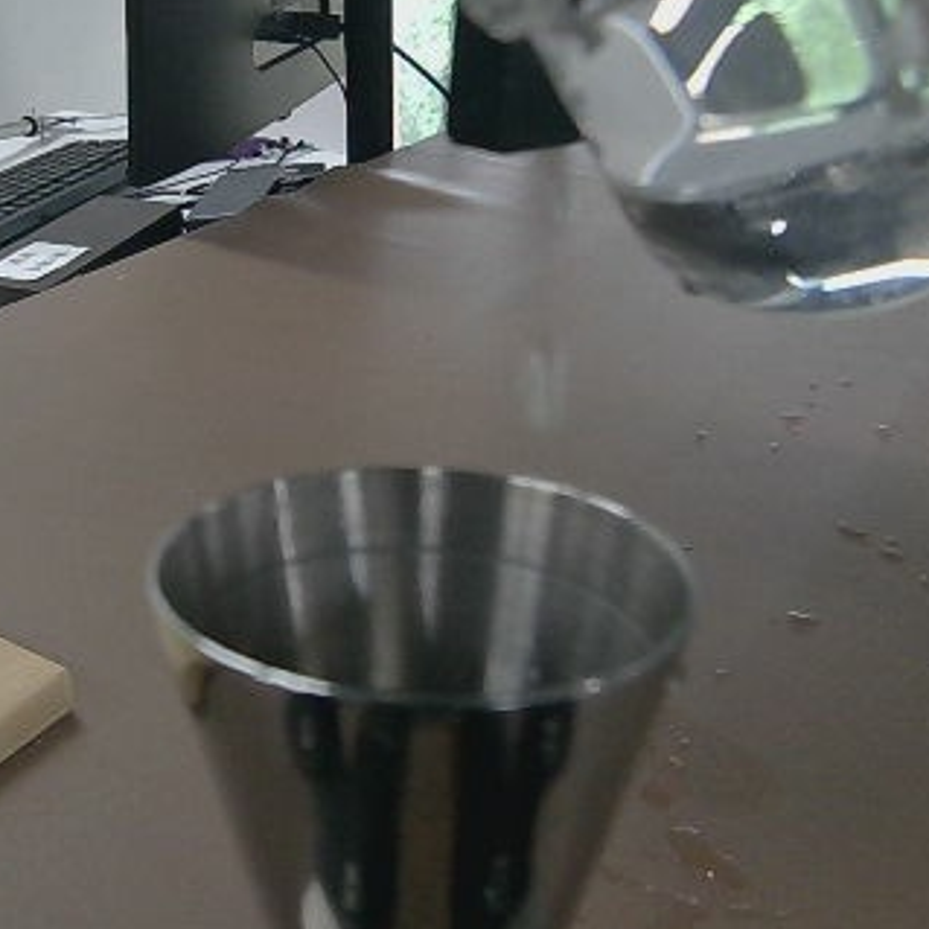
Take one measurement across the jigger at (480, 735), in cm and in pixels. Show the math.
Actual size ≈ 5.1 cm
Opposite edges: (202, 735), (642, 735)
Size in the image = 642 − 202 = 440 px
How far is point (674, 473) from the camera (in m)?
0.61
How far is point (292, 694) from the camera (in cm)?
14.1
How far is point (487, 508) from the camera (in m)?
0.19
